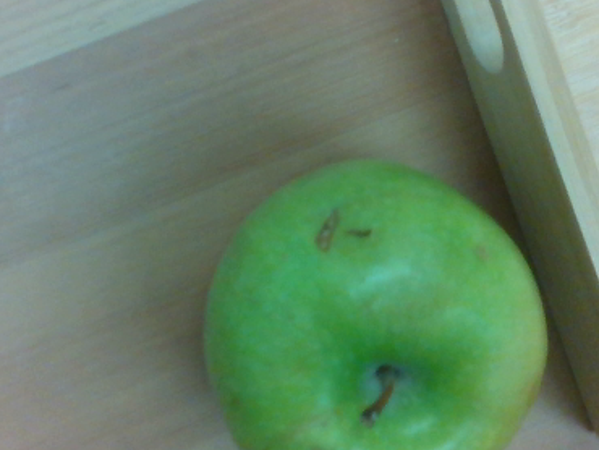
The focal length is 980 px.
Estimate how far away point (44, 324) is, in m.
0.235
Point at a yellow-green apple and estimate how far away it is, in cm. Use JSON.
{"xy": [376, 337], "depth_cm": 17.9}
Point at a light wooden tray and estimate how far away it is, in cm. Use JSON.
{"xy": [583, 41], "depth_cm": 24.6}
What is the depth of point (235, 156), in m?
0.240
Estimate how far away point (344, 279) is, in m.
0.179
